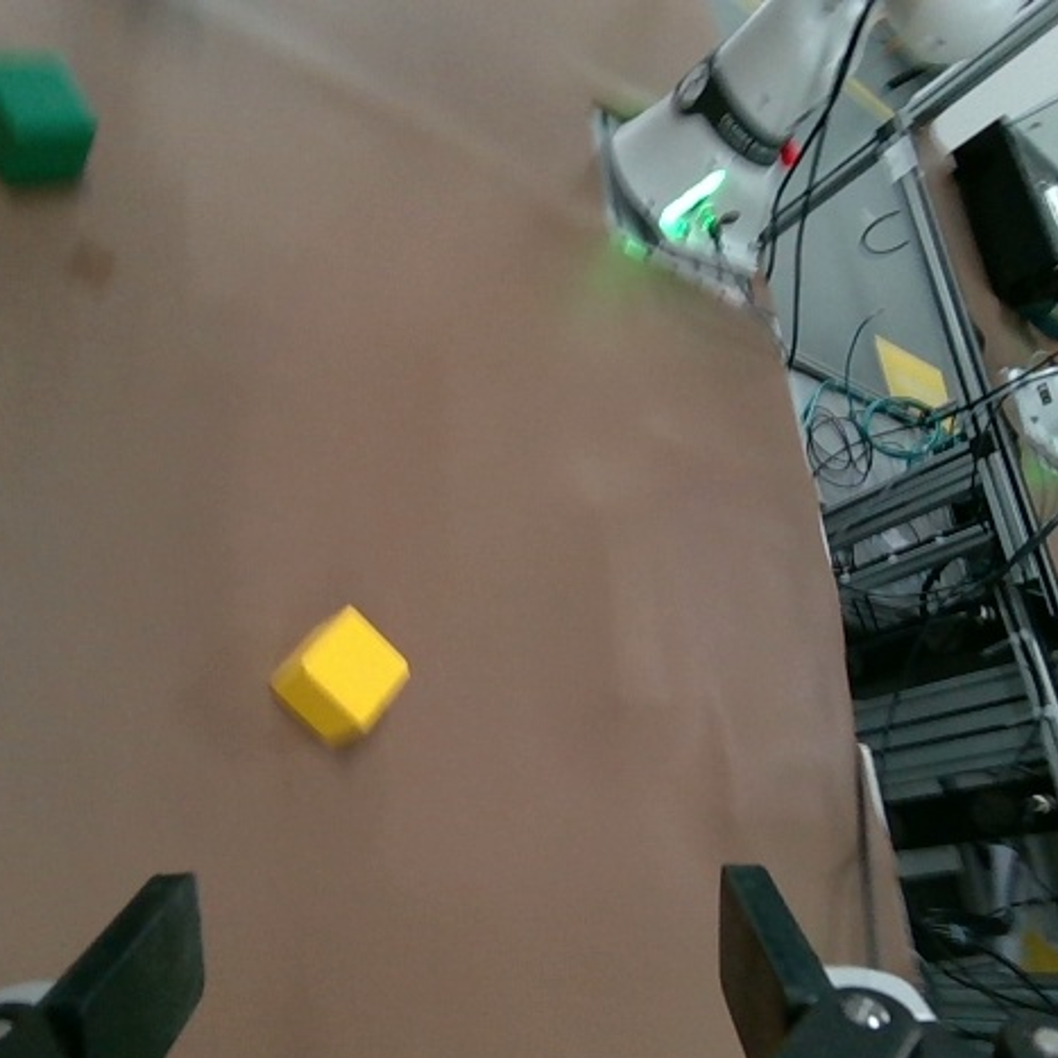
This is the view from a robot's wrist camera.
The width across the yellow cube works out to 7 centimeters.
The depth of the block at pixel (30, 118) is 51 centimeters.
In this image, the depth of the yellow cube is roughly 50 centimeters.
